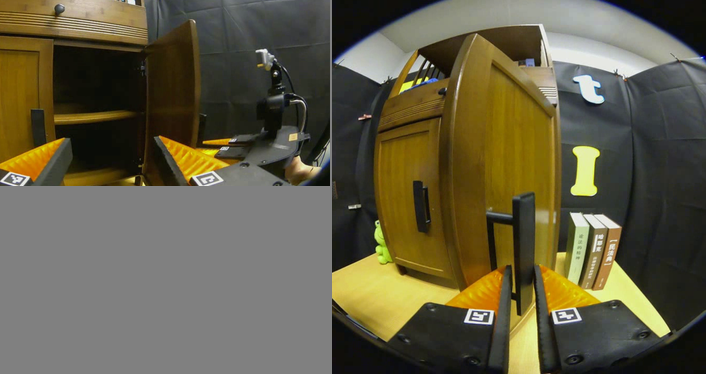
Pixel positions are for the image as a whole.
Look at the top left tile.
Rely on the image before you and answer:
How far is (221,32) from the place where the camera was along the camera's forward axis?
3.639 feet

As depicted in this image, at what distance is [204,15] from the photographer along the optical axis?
1156 millimetres

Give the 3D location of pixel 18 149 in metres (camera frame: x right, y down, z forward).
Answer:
(-0.325, 0.183, 0.282)

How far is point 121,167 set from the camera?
62.6cm

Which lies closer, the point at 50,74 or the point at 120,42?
the point at 50,74

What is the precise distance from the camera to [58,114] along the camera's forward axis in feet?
1.50

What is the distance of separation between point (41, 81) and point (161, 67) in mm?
298

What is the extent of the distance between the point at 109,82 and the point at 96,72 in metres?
0.14

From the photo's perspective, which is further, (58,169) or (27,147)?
(27,147)

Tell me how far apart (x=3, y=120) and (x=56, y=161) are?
12.47 inches

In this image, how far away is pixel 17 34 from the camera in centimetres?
25.1

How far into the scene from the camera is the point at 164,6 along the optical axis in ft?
4.37

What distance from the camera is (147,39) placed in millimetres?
502

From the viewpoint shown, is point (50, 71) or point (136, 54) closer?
point (50, 71)

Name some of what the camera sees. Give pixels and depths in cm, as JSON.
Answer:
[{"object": "wooden shoe cabinet", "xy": [47, 20], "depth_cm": 29.5}]

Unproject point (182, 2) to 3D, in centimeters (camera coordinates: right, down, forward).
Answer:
(19.5, -82.8, 123.4)

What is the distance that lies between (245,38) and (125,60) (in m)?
0.87

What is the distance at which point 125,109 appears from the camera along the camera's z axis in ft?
1.91
